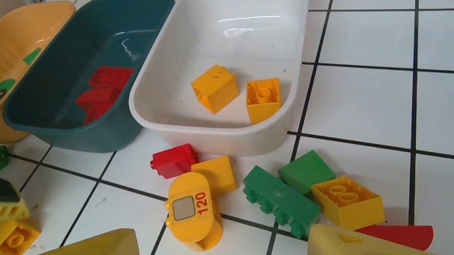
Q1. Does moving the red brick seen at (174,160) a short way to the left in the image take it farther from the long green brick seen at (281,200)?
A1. yes

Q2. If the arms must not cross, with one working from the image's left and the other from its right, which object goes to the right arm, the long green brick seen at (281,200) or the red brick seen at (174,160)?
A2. the long green brick

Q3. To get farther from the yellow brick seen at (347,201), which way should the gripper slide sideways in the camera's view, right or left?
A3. left

